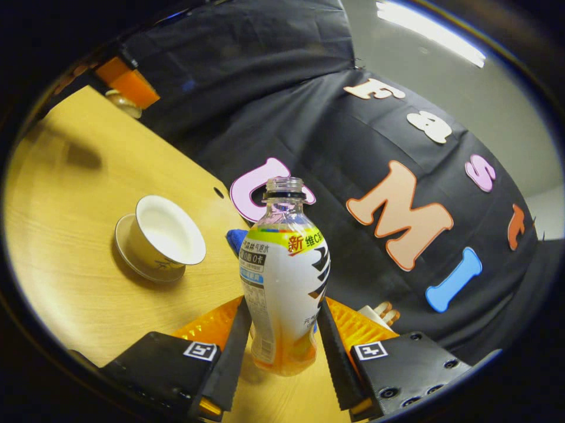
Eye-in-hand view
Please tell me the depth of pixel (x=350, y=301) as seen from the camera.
Close to 49.1 centimeters.
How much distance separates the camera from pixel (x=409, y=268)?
I'd say 45.8 centimeters.
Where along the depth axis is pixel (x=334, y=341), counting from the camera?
Roughly 7.3 centimeters.
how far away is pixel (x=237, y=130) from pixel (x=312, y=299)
It comes to 85.6 centimeters.
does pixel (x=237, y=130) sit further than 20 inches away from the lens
yes
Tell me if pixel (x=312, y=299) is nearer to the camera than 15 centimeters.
yes
